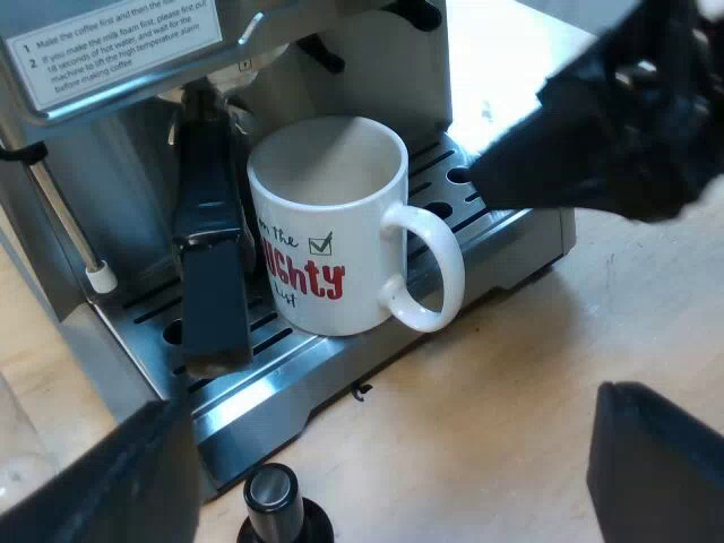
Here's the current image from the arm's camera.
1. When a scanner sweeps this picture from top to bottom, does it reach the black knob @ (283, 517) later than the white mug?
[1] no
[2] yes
2
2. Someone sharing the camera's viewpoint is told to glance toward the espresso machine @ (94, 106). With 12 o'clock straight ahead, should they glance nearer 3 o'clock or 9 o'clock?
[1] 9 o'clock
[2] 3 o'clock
1
